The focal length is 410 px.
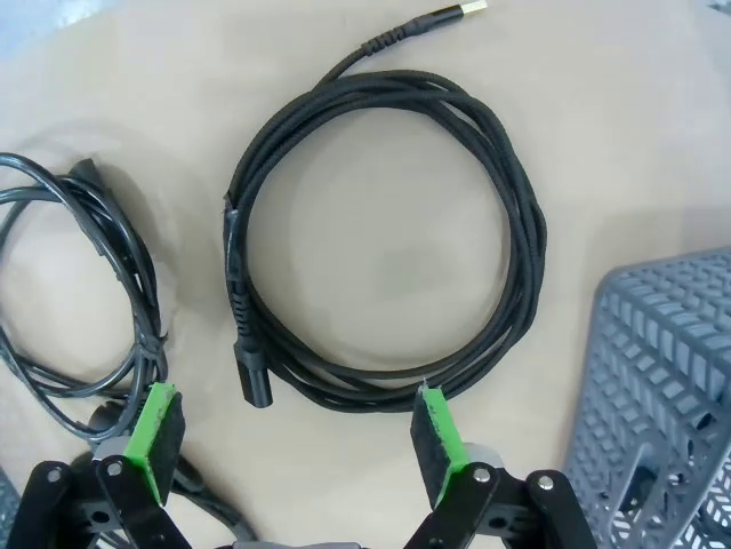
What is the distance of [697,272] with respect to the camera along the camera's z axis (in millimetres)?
181

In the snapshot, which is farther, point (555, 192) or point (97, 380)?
point (97, 380)

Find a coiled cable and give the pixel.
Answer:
(525, 259)

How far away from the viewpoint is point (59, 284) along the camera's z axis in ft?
0.614

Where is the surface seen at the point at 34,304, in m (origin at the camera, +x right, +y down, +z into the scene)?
(-0.195, 0.012, 0.190)

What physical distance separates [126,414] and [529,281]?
215 millimetres

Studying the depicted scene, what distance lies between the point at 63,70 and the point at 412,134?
178mm

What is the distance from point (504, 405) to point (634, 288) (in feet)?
0.341

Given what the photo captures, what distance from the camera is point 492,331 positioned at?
0.202m

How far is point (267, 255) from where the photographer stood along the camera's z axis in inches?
7.56

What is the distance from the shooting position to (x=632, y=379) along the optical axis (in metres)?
0.181

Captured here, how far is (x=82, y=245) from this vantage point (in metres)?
0.181

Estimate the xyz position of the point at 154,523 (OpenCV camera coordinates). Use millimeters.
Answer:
(-45, 50, 70)

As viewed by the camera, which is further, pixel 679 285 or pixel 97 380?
pixel 97 380

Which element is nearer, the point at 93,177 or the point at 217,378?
the point at 93,177

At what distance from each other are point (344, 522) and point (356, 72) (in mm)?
283

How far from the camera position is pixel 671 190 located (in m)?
0.194

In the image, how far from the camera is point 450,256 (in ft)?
0.654
